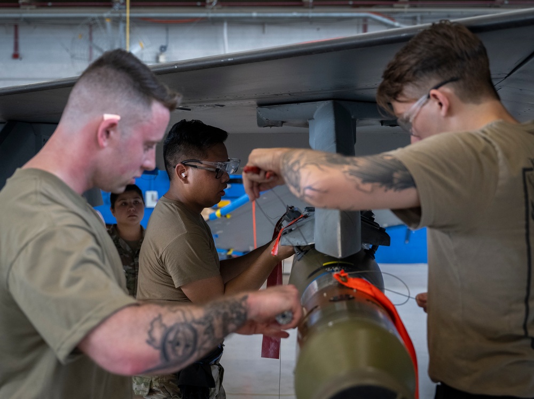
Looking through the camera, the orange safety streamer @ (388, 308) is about 5.7 ft away.
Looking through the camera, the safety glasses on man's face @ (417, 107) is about 5.6 ft away.
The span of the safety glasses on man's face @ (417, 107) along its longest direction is 0.6 ft.
